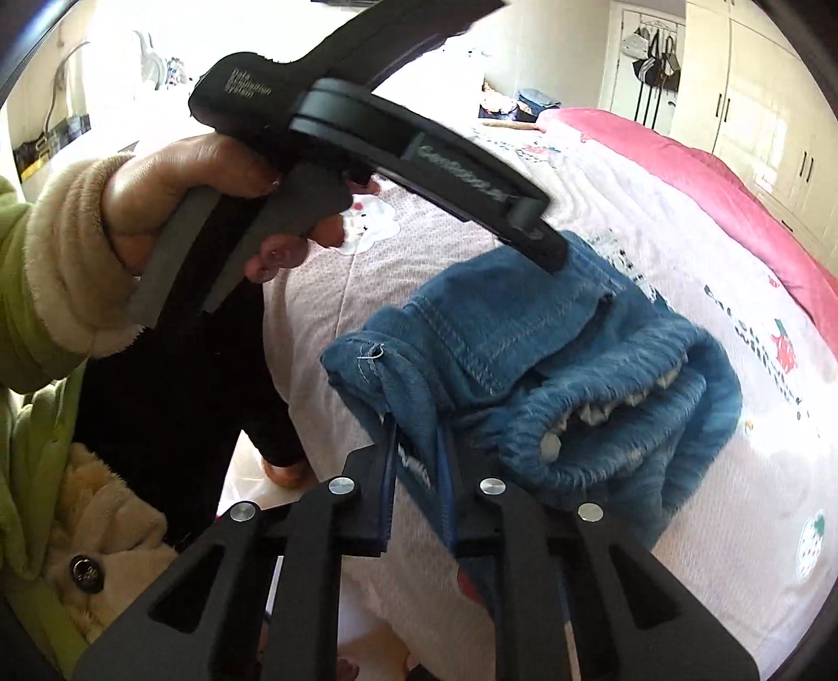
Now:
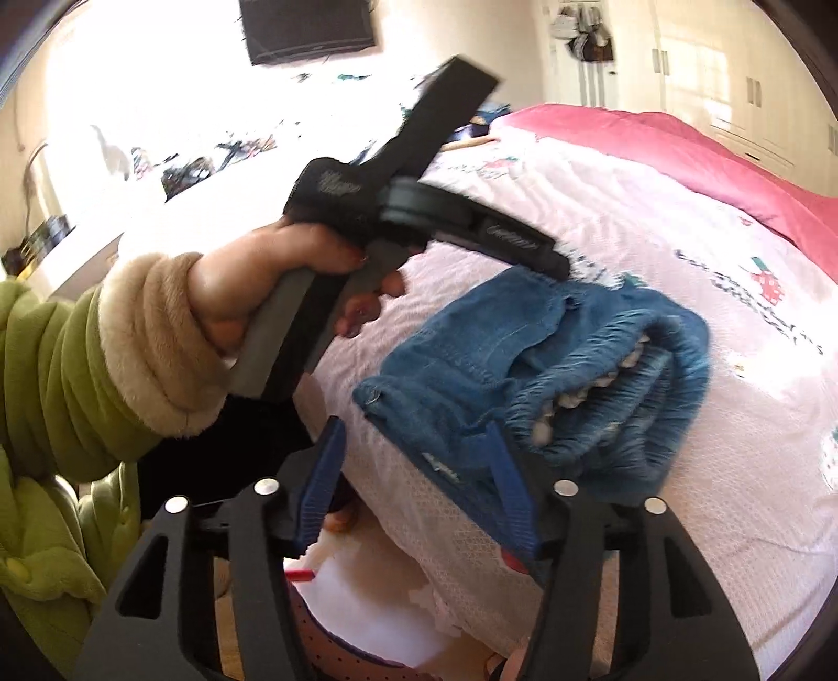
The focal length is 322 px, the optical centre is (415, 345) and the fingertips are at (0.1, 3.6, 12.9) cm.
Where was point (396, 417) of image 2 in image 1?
[377, 388]
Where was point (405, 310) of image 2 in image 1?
[408, 265]
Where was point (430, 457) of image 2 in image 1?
[401, 448]
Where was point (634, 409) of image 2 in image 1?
[660, 439]
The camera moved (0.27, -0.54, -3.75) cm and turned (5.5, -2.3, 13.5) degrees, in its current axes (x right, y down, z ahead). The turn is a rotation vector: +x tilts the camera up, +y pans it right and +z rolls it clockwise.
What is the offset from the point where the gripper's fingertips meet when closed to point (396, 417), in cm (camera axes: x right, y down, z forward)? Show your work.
Match in image 1: (377, 388)
Lens distortion: small
With the camera's turn undone = (377, 388) rotated by (-5.5, 2.3, -13.5) degrees = (404, 426)
Disparity in y = 426 - 417 = 9 px, too small to triangulate
Depth ~ 17.9 cm
Right of the camera = (x - centre x) * depth / focal length = (396 - 415) * 17.9 / 322 = -1.1 cm
Down from the camera = (y - centre y) * depth / focal length = (417 - 345) * 17.9 / 322 = 4.0 cm
Offset = (right, down, depth) - fingertips = (-1.1, 4.0, 17.9) - (0.1, 3.6, 12.9) = (-1.2, 0.4, 5.0) cm
Between the fingers? no
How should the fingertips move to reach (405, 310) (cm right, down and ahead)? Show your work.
Match in image 1: (408, 265)
Lens distortion: too large to triangulate
Depth ~ 28.6 cm
Right of the camera = (x - centre x) * depth / focal length = (405 - 415) * 28.6 / 322 = -0.9 cm
Down from the camera = (y - centre y) * depth / focal length = (310 - 345) * 28.6 / 322 = -3.1 cm
Offset = (right, down, depth) - fingertips = (-0.9, -3.1, 28.6) - (0.1, 3.6, 12.9) = (-1.0, -6.7, 15.7) cm
Between the fingers? no
